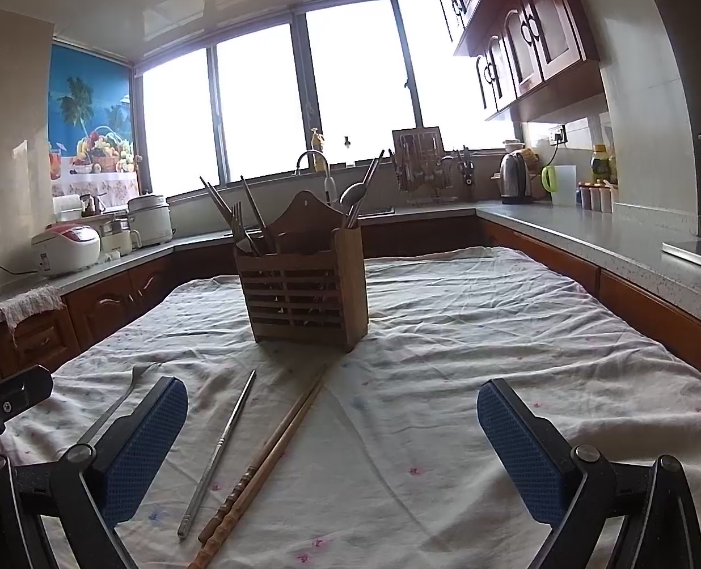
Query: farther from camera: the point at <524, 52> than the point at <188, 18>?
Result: No
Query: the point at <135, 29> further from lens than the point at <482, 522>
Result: Yes
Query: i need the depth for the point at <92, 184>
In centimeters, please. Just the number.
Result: 170
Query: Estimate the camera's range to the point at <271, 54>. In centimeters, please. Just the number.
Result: 197
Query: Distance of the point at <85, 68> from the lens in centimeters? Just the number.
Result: 147
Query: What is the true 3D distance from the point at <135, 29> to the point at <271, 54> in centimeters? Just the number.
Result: 101
